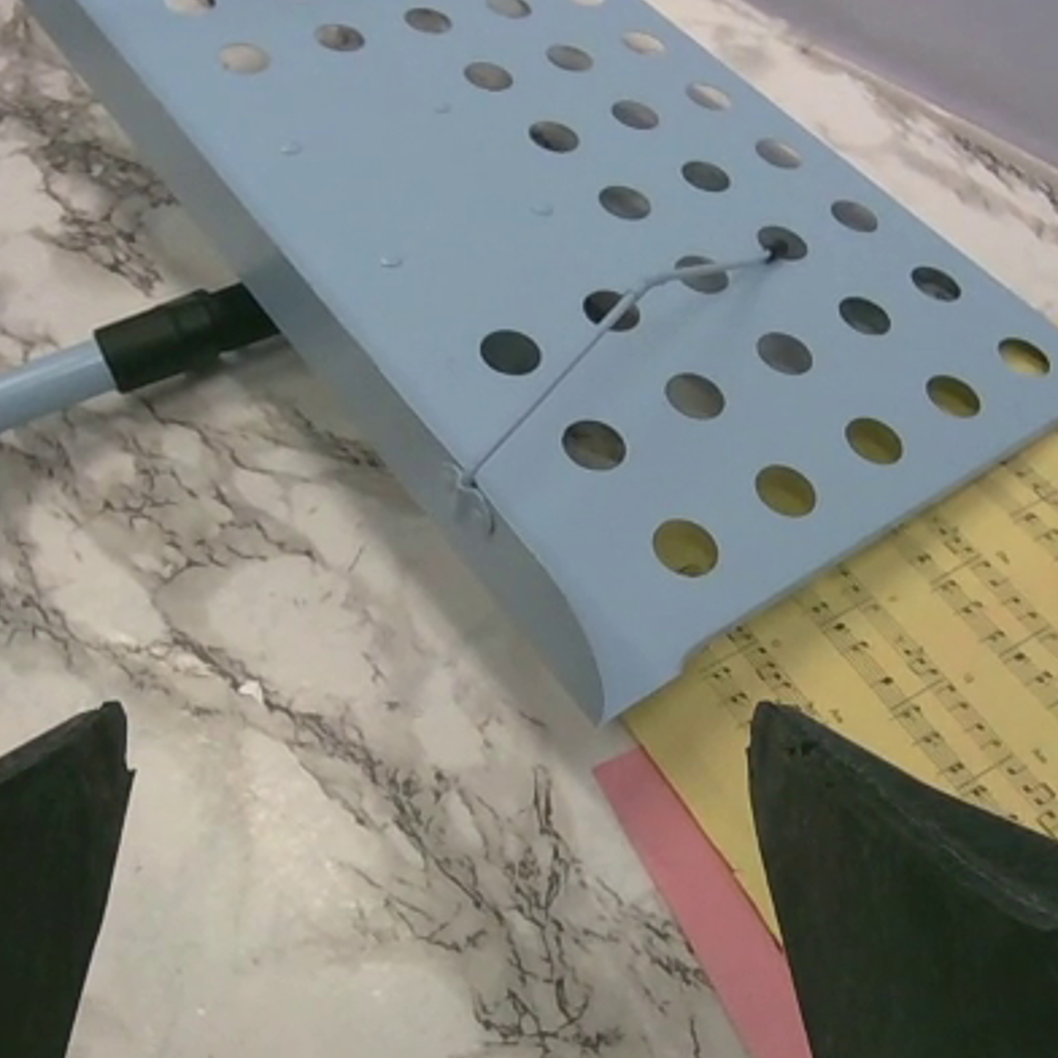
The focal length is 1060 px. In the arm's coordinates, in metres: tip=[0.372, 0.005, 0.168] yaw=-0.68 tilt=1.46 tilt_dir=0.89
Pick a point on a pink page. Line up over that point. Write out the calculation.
Pink page: at (740, 954)
Where the gripper would land: (462, 997)
Gap right in the picture ≈ 0.075 m
Gap up in the picture ≈ 0.011 m
Picture right, in the arm's axes = (cos(yaw), sin(yaw)) = (cos(-0.68), sin(-0.68)) = (0.778, -0.629)
Picture up, in the arm's axes = (-sin(yaw), cos(yaw)) = (0.629, 0.778)
Move = gap right × picture right + gap up × picture up = 0.075 × (0.778, -0.629) + 0.011 × (0.629, 0.778) = (0.065, -0.039) m
New position = tip + move = (0.372, 0.005) + (0.065, -0.039) = (0.437, -0.034) m
Length of the move = √(0.065² + (-0.039)²) = 0.076 m
Lined up before moving (within 0.02 m)? 0.076 ≥ 0.02, so no
